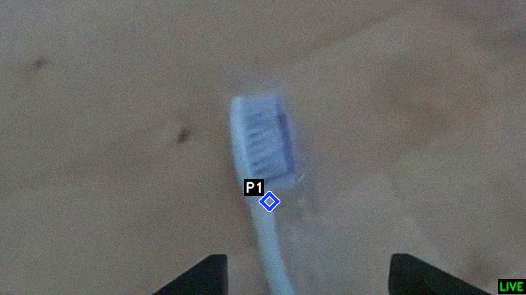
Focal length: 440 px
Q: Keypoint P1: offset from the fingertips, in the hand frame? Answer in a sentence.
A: To bring the fingertips to keypoint P1, the gripper must move 9 mm left, 10 mm up and 21 mm forward.
